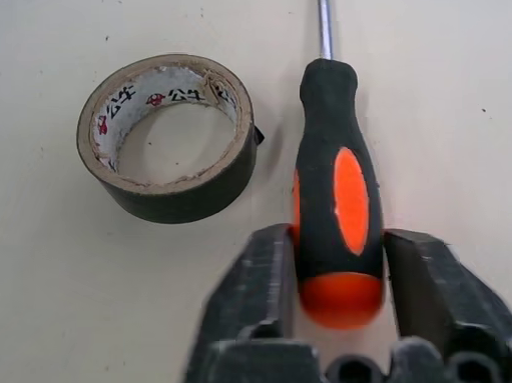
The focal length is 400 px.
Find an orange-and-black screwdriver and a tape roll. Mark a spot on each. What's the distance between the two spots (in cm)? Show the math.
Orange-and-black screwdriver: at (334, 205), depth: about 10.3 cm
Tape roll: at (167, 136), depth: about 13.4 cm
Offset in the image plane: about 6.0 cm
Depth offset = 13.4 - 10.3 = 3.1 cm
Distance = sqrt(offset in the image plane^2 + depth offset^2) = sqrt(6.0^2 + 3.1^2) = 6.8 cm
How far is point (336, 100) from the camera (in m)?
0.122
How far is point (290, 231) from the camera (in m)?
0.102
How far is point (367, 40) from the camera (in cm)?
16.0
